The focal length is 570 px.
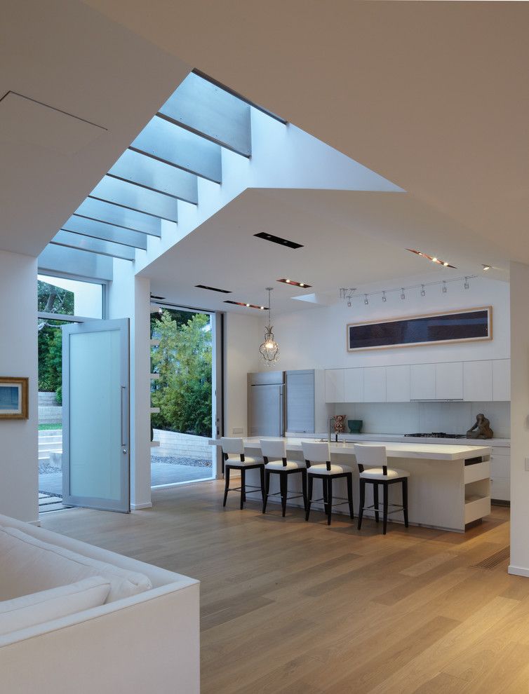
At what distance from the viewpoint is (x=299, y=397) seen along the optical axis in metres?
9.64

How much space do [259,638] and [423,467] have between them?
10.9 ft

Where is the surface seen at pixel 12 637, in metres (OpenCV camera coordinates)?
(-0.75, 0.87, 1.71)

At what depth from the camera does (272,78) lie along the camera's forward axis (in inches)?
82.9

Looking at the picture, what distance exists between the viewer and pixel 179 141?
4859 millimetres

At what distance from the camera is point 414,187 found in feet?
10.3

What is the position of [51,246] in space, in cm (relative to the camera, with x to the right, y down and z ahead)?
(-268, -127, 723)

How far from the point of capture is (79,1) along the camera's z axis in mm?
2486

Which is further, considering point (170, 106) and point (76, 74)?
point (170, 106)

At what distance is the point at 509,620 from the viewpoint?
3.71m

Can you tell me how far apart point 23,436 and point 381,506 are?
402 centimetres

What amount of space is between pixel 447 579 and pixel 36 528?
10.3 feet

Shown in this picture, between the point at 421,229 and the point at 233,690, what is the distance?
3484mm

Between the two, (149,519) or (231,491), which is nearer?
(149,519)

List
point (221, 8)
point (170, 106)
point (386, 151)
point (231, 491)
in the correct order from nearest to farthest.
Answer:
point (221, 8)
point (386, 151)
point (170, 106)
point (231, 491)

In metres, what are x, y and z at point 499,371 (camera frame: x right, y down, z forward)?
(3.11, 0.33, 7.61)

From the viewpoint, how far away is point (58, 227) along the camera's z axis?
523 centimetres

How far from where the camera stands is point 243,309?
10117 mm

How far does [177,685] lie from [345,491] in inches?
202

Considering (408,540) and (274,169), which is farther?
(408,540)

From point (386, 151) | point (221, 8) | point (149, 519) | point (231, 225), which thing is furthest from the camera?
point (149, 519)

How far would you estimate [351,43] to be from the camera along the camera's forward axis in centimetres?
184

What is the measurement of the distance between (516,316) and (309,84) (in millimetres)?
3335
